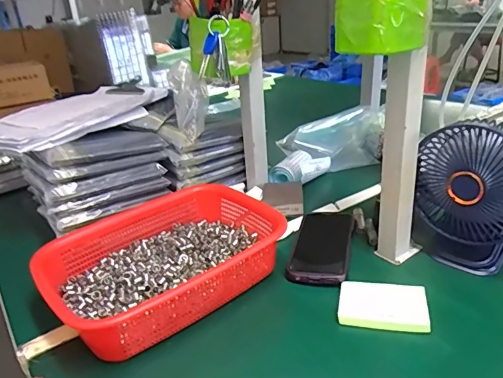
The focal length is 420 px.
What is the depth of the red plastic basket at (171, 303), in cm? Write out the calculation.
Edge pixels: (56, 316), (274, 208)
Actual span ≈ 31.3 cm
Span in pixels = √((274 - 56)² + (316 - 208)²) = 243 px
Depth = focal length × actual span / span in pixels = 420 × 31.3 / 243 = 54.1 cm
